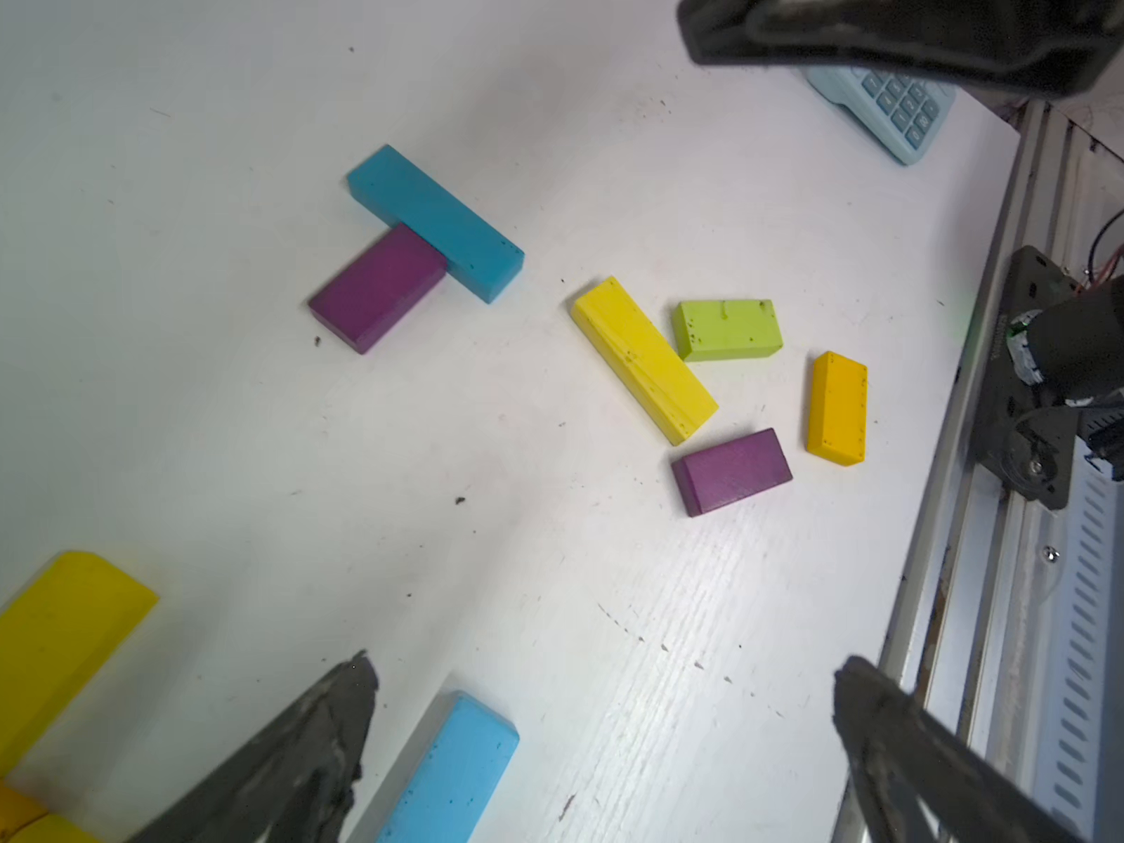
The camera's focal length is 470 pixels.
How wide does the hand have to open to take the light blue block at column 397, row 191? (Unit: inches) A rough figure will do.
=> It measures about 1 in.
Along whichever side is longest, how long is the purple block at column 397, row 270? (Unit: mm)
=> I'd say 60 mm.
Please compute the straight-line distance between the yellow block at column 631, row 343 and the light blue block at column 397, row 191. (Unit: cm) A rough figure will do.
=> Around 14 cm.
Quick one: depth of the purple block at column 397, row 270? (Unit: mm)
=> Estimated at 228 mm.
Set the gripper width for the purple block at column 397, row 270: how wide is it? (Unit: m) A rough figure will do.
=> Around 0.03 m across.
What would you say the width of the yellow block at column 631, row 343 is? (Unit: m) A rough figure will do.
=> 0.03 m wide.
